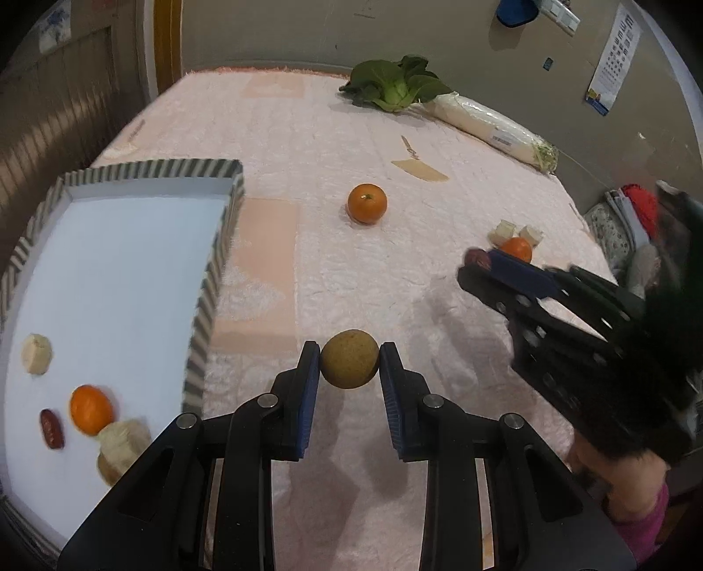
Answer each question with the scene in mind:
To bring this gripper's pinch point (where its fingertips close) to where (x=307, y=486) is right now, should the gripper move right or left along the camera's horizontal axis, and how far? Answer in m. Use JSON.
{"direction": "left", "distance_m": 0.023}

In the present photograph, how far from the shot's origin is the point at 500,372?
18.5cm

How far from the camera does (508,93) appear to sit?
0.560m

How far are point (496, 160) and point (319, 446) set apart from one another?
0.489 metres

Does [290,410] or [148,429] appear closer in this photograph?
[290,410]

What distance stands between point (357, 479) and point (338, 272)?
14.1cm

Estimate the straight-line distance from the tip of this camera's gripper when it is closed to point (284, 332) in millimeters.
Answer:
54

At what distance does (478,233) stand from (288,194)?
0.647ft

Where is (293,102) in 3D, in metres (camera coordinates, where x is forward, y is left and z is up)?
(0.333, 0.082, 0.277)

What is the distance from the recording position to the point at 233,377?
0.474ft

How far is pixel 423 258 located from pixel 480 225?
10.6 cm

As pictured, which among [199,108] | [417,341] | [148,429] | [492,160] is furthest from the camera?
[492,160]

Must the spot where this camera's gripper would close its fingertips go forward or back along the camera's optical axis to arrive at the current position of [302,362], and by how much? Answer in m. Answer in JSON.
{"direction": "back", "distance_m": 0.027}

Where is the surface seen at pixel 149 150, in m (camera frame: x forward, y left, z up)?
(0.227, 0.237, 0.162)

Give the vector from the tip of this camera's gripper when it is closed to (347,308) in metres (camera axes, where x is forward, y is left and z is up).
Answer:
(0.054, 0.000, 0.020)

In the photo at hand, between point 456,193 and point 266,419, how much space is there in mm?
309

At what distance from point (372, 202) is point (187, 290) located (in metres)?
0.153

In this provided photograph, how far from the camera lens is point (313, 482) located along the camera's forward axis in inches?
4.89

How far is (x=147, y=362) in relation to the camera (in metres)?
0.132

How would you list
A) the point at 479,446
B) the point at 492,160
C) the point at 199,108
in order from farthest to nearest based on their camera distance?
the point at 492,160
the point at 199,108
the point at 479,446

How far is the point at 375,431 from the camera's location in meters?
0.147

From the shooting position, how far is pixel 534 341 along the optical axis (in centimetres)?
9.2

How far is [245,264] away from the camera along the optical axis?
0.183m

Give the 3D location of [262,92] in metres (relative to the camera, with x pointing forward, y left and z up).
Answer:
(0.341, 0.140, 0.318)

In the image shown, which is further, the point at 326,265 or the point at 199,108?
the point at 199,108

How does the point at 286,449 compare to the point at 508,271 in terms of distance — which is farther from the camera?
the point at 508,271

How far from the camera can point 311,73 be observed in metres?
0.426
